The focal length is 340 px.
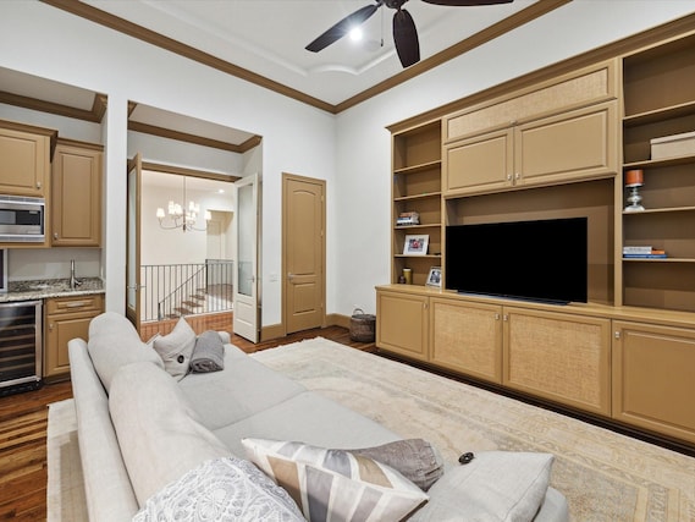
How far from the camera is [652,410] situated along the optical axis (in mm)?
2385

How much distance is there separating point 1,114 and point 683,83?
20.0 feet

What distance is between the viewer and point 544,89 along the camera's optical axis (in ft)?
10.2

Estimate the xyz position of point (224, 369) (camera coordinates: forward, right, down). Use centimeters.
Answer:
(227, -84, 74)

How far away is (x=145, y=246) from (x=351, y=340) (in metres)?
7.19

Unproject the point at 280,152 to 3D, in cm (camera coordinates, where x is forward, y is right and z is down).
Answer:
(485, -98, -157)

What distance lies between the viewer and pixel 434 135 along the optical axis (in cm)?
423

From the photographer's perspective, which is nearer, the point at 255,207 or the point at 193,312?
the point at 255,207

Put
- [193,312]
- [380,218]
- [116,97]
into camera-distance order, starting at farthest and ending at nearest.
[193,312] → [380,218] → [116,97]

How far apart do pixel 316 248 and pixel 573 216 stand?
3374 mm

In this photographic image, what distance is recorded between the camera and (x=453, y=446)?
2.24m

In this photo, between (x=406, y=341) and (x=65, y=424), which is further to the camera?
(x=406, y=341)

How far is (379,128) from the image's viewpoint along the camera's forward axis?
4.91 meters

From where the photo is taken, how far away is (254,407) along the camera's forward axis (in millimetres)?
1764

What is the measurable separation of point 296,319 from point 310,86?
11.2 ft

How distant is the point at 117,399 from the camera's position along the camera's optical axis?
1077mm

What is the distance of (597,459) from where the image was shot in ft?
7.09

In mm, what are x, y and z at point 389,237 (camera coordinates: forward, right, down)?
(4758, 569, -323)

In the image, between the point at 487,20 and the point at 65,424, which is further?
the point at 487,20

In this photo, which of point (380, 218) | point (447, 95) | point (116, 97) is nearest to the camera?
point (116, 97)

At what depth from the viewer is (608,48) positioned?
9.28ft

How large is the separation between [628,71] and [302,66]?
3421mm

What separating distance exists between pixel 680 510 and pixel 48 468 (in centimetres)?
342
